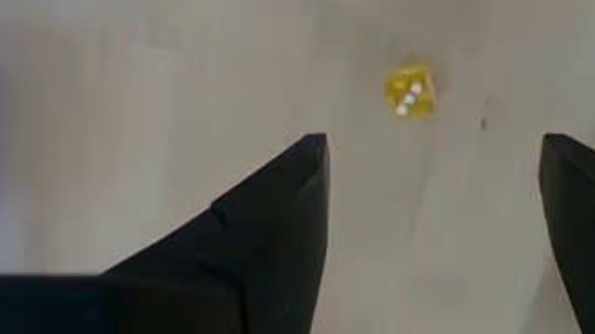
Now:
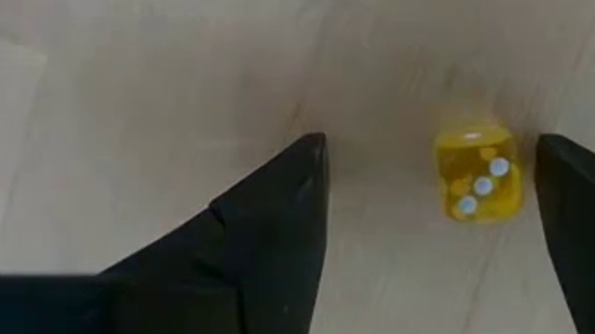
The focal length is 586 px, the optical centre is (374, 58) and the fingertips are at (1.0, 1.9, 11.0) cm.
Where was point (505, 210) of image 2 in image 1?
[424, 113]
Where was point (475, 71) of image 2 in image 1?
[408, 40]
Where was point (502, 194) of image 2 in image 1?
[421, 103]
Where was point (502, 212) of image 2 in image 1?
[423, 114]
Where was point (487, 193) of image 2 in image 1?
[412, 103]
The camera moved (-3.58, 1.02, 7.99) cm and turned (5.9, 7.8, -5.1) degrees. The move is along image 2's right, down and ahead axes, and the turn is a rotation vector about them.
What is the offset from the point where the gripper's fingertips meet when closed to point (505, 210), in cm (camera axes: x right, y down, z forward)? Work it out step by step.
In image 1: (424, 113)
Lens distortion: small
Without the rotation = (424, 113) rotated by (-5.9, -7.8, 5.1) degrees = (336, 175)
Shift in x = 336 − 505 = -169 px
Pixels from centre = 336 − 374 = -38 px
Depth = (focal length × move right − pixels from centre × move ahead) / shift = (586 × (-3.58) − (-38) × 7.99) / (-169) = (-2097.88 − (-303.62)) / (-169) = -1794.26 / (-169) = 10.6 cm
Right of the camera = (x − centre x) × depth / focal length = (505 − 374) × 10.6 / 586 = 2.4 cm
Down from the camera = (y − centre y) × depth / focal length = (210 − 58) × 10.6 / 586 = 2.7 cm
Offset = (right, down, depth) − fingertips = (2.4, 2.7, 10.6) − (1.0, 1.9, 11.0) = (1.4, 0.8, -0.4) cm
Would the fingertips close on that exact spot? yes
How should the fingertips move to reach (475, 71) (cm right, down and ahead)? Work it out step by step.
In image 1: (408, 40)
Lens distortion: small
Without the rotation = (408, 40) rotated by (-5.9, -7.8, 5.1) degrees = (327, 100)
Shift in x = 327 − 475 = -148 px
Pixels from centre = 327 − 374 = -47 px
Depth = (focal length × move right − pixels from centre × move ahead) / shift = (586 × (-3.58) − (-47) × 7.99) / (-148) = (-2097.88 − (-375.53)) / (-148) = -1722.35 / (-148) = 11.6 cm
Right of the camera = (x − centre x) × depth / focal length = (475 − 374) × 11.6 / 586 = 2.0 cm
Down from the camera = (y − centre y) × depth / focal length = (71 − 58) × 11.6 / 586 = 0.3 cm
Offset = (right, down, depth) − fingertips = (2.0, 0.3, 11.6) − (1.0, 1.9, 11.0) = (1.0, -1.6, 0.6) cm
Would the fingertips close on that exact spot? maybe
